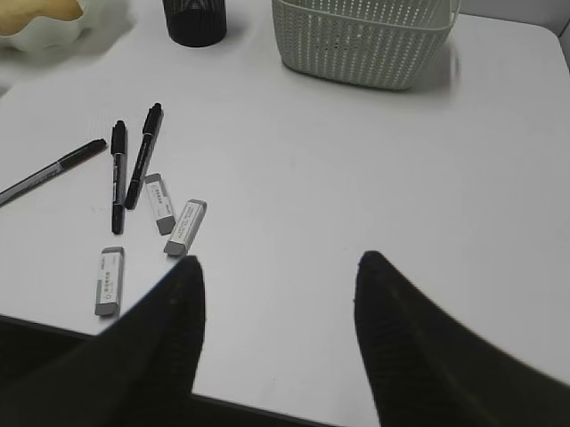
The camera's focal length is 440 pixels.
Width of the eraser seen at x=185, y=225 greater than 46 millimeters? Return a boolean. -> False
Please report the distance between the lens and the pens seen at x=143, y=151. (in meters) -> 0.418
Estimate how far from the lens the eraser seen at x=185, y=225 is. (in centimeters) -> 36.7
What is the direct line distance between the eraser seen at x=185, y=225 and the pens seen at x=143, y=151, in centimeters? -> 9.9
